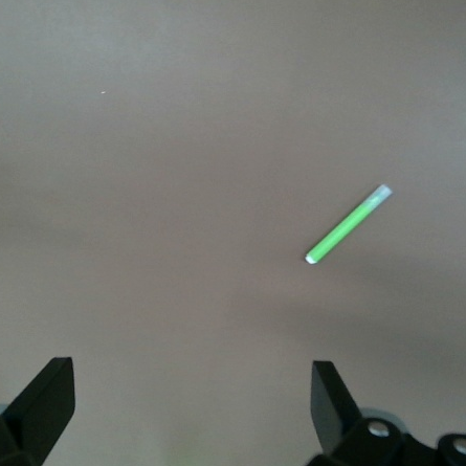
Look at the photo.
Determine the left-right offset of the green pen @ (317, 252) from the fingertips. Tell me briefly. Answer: Should be 133 mm to the right.
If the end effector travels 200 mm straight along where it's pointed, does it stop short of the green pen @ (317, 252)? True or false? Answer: true
